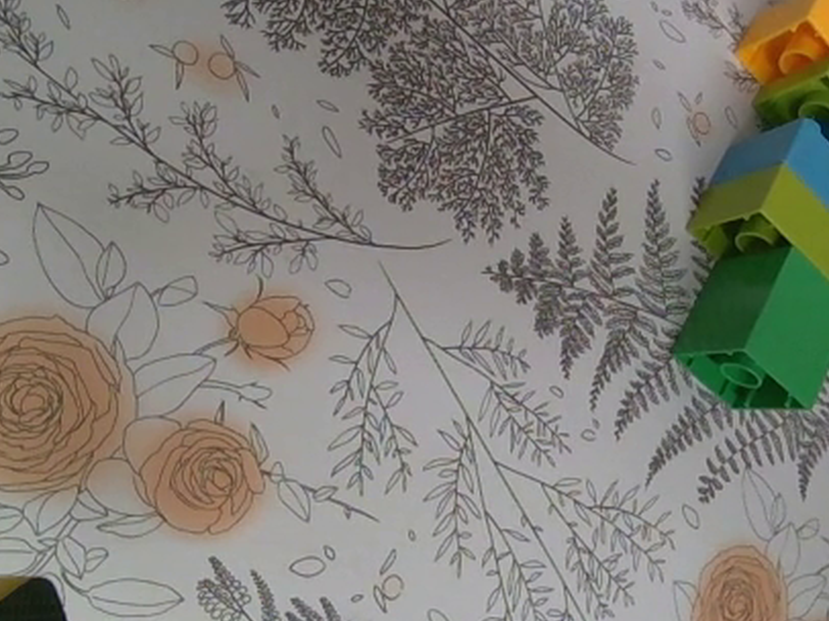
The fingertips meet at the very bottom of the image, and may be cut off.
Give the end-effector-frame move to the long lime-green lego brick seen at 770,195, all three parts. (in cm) Right: 9.7 centimetres, up: 0.3 centimetres, forward: 15.8 centimetres.
